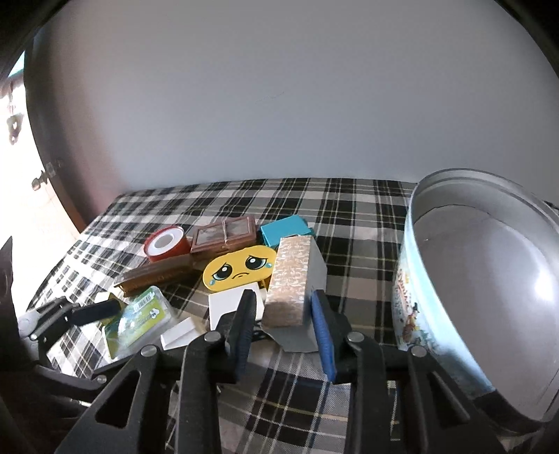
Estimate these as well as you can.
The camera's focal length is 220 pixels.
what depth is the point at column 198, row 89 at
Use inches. About 10.9 in.
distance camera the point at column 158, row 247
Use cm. About 24.6 cm.
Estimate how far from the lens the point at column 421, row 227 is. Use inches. About 7.7 in.
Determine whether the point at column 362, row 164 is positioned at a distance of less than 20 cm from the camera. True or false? False.
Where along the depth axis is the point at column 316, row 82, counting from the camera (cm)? About 23.2 cm.
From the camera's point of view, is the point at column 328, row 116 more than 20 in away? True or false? False.
